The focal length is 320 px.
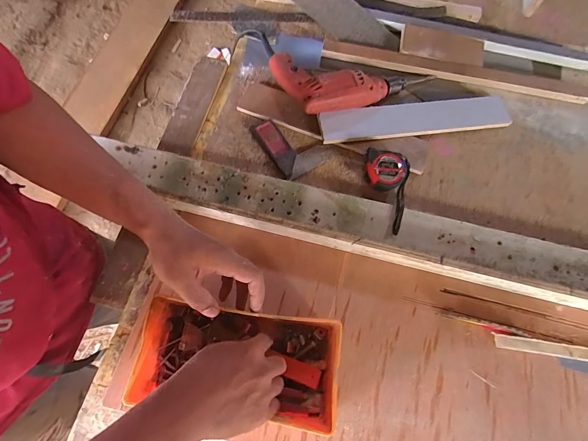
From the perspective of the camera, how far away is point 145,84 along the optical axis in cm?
161.4

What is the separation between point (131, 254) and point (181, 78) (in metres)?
1.481

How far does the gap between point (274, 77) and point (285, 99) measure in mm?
54

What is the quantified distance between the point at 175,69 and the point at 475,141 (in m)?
1.636

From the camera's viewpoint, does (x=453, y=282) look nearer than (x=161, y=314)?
No

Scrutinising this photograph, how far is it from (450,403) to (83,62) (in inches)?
82.67

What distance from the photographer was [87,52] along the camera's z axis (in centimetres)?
165.7

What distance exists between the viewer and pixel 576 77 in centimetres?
64.8

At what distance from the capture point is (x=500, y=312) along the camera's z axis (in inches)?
19.01

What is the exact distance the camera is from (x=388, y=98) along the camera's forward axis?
0.601 metres

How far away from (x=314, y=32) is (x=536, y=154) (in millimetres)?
503

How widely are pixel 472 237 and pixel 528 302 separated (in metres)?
0.126

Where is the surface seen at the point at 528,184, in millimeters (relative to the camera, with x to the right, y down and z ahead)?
(410, -64, 558)

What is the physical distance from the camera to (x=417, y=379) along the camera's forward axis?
43.8 centimetres

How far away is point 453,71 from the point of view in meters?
0.628

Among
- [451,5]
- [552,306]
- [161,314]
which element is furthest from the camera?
[451,5]

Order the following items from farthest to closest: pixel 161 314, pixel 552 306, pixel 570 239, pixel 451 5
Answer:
pixel 451 5 > pixel 570 239 > pixel 552 306 > pixel 161 314

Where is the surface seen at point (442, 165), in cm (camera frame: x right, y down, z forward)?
(26.7, -9.9, 57.2)

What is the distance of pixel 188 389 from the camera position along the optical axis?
0.302 meters

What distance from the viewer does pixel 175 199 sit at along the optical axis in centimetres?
47.7

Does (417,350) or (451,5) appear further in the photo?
(451,5)

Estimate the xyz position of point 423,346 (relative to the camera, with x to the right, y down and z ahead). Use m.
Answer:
(0.186, 0.182, 0.457)
